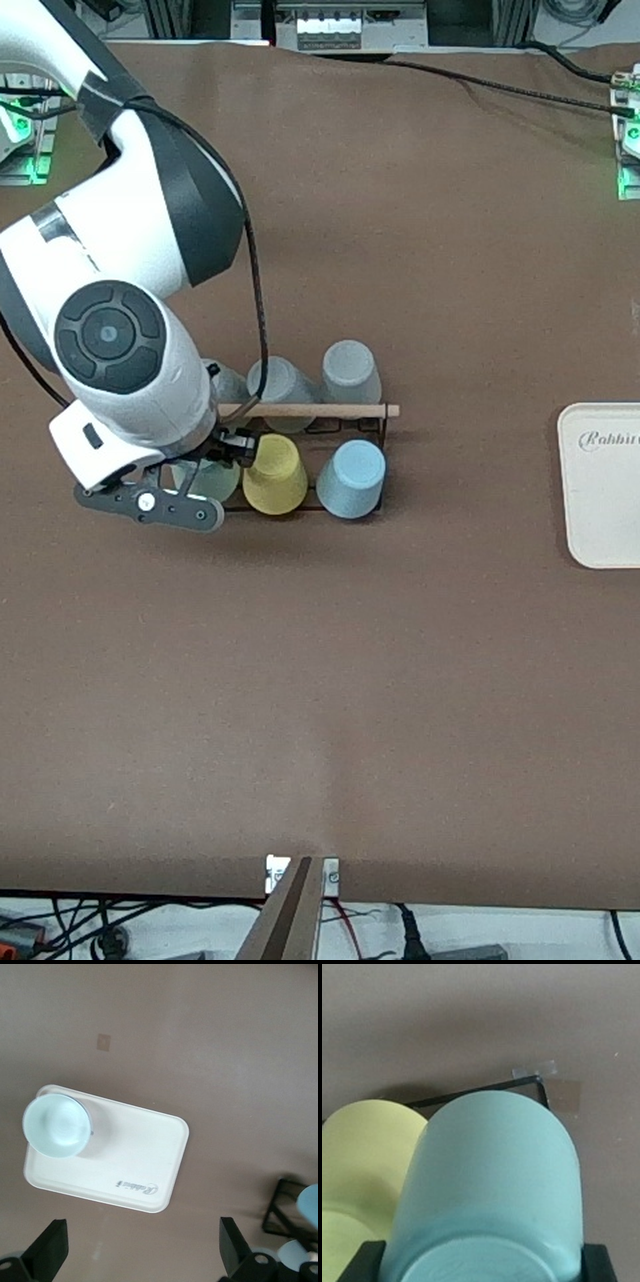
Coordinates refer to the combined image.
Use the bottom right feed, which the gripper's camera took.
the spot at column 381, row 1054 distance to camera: 348 mm
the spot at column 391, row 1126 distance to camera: 257 mm
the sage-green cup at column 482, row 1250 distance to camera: 136 mm
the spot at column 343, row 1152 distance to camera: 233 mm
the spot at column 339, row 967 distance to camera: 330 mm
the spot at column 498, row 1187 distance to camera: 149 mm
